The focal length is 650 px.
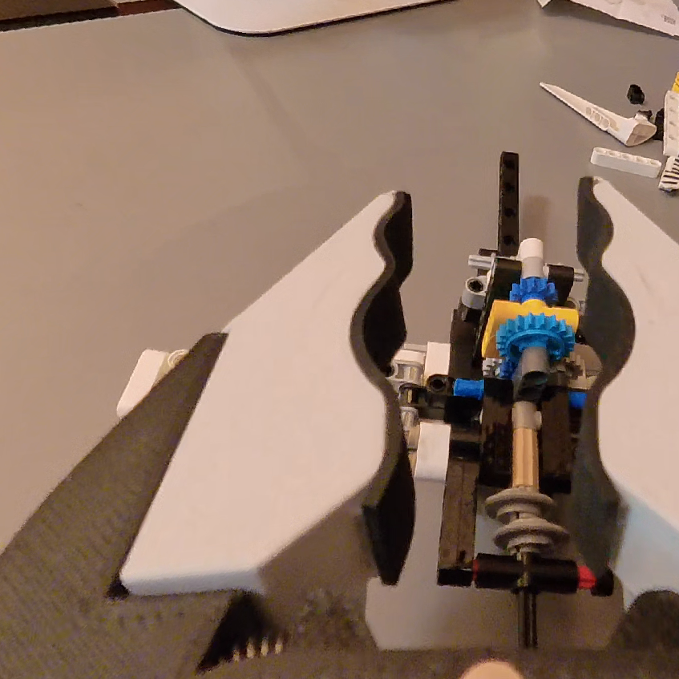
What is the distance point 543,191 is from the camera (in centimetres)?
31.2

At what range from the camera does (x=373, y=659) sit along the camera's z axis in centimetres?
5.7

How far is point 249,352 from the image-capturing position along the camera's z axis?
0.10 meters

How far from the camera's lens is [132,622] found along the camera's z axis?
0.228 feet

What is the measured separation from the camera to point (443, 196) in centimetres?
30.8
